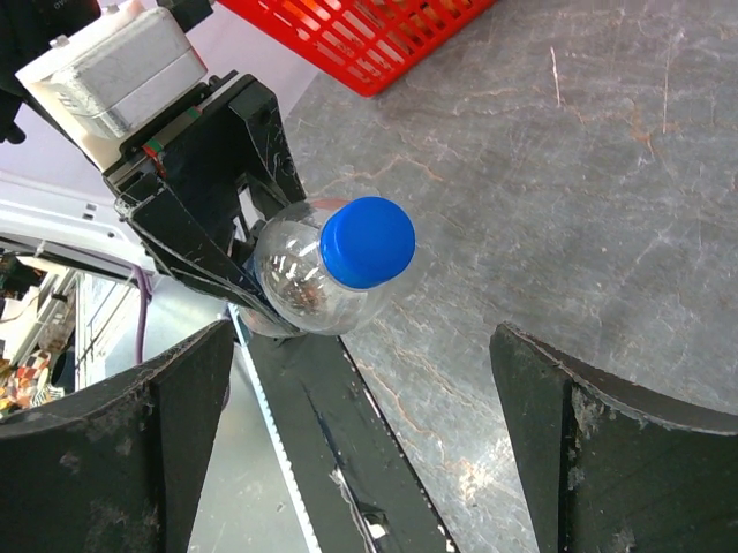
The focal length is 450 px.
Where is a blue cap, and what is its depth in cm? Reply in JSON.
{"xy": [367, 239], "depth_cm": 15.0}
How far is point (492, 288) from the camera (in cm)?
36.3
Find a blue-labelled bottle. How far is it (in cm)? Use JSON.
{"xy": [331, 259], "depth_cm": 15.3}
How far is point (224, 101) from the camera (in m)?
0.20
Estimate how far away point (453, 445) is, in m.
0.34
